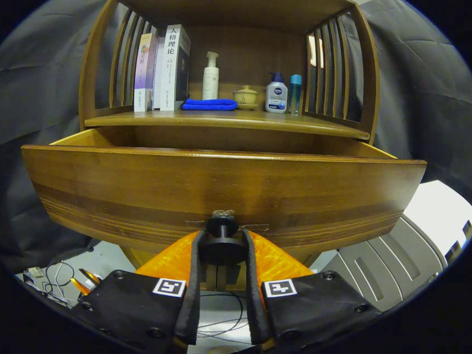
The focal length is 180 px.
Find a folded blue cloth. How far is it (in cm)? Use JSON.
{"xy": [209, 104], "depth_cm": 42.1}
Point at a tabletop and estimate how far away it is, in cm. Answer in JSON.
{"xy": [229, 120], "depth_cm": 25.8}
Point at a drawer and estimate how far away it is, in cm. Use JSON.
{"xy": [224, 193], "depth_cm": 13.4}
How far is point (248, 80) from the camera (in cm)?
54.3
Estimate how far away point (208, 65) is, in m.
0.45
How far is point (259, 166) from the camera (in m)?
0.13
